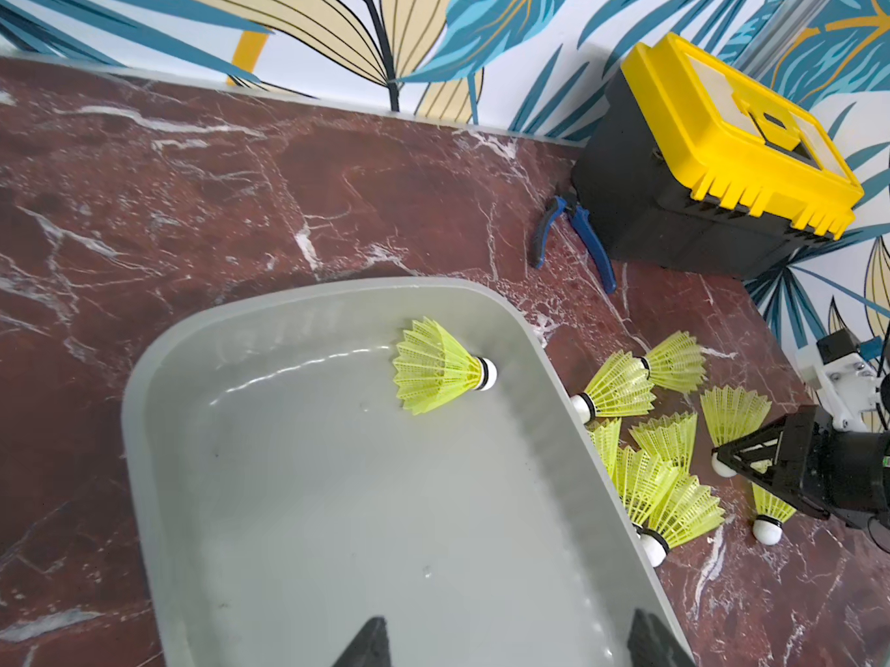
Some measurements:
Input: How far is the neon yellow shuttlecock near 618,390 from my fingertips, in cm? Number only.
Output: 32.5
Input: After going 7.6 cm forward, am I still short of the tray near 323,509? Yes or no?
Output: yes
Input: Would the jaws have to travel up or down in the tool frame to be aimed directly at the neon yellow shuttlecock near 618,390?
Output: down
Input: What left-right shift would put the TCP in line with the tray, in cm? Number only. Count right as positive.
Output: -12.0
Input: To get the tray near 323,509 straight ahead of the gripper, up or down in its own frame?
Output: down
